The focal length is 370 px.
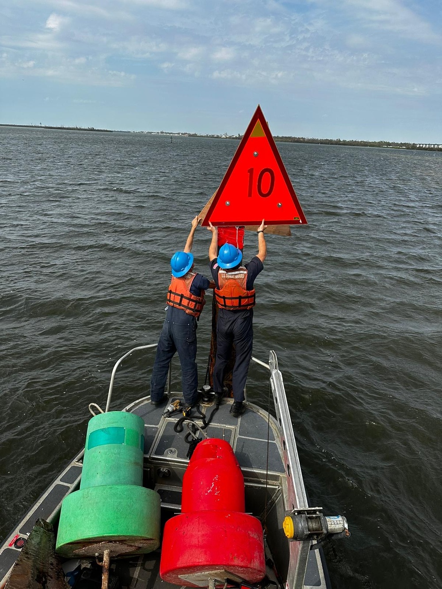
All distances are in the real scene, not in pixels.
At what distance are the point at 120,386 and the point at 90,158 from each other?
58164mm

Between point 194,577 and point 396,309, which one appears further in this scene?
point 396,309

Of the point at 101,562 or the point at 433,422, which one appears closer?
the point at 101,562

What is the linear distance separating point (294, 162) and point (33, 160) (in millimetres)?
46584

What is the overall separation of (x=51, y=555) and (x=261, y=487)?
2.11m

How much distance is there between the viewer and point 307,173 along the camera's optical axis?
51.4 metres

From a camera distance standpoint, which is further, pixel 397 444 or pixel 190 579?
pixel 397 444

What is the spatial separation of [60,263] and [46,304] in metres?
3.68

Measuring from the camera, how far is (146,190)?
102ft

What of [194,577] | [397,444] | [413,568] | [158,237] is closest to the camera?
[194,577]

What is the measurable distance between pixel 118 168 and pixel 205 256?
36.2m

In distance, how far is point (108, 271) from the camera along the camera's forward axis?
1427 cm

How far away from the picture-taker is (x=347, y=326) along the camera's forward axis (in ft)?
36.4

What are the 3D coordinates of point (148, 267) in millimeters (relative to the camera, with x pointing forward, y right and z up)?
(14984, -2924, 1102)

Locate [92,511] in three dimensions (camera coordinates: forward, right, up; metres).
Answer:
(3.04, -1.05, -1.77)

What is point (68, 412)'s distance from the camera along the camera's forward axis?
25.3 feet

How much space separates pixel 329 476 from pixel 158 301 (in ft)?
25.2

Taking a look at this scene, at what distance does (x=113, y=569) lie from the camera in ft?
11.7

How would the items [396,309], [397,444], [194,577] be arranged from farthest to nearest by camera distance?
[396,309], [397,444], [194,577]

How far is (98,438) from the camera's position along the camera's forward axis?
151 inches

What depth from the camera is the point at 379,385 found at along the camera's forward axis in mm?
8695

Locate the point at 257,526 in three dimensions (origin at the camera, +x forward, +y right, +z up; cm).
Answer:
(301, 30, -188)

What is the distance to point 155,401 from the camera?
5273mm
